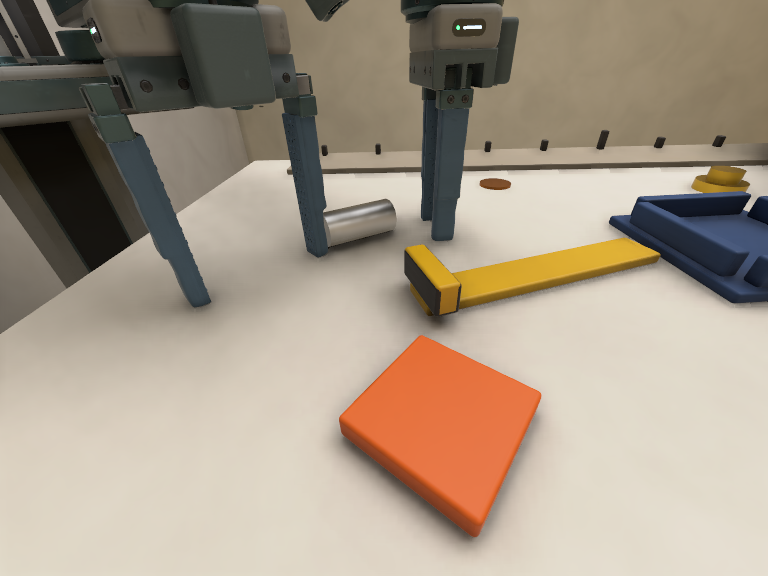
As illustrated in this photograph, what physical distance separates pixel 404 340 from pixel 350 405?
5.5cm

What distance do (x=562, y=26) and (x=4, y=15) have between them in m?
3.316

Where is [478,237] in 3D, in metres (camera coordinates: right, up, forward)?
(0.080, 0.043, 0.278)

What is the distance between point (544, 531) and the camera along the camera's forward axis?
0.104 meters

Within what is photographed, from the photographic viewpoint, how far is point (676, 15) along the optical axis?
255.0 centimetres

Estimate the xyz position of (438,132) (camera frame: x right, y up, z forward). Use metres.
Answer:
(0.038, 0.108, 0.227)

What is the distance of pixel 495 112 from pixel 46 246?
3213mm

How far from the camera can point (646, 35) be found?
2625mm

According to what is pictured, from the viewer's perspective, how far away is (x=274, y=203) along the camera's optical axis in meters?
0.362

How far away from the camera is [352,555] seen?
101mm

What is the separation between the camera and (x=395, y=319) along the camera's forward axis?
0.632 ft

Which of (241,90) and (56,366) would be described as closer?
(241,90)

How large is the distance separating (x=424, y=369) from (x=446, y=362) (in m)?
0.011

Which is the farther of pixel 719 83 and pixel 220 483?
pixel 719 83

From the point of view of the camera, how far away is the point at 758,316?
185mm

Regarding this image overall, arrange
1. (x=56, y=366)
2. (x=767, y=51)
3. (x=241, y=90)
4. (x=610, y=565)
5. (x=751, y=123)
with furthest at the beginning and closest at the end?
(x=751, y=123) → (x=767, y=51) → (x=56, y=366) → (x=241, y=90) → (x=610, y=565)

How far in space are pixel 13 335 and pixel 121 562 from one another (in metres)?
0.172

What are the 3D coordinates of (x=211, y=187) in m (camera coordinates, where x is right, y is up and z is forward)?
(-1.405, 0.819, 2.663)

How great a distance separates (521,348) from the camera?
17.0cm

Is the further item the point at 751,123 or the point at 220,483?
the point at 751,123

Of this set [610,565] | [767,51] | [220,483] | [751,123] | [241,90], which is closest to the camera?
[610,565]

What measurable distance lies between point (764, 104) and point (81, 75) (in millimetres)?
4657

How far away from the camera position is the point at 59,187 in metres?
0.827
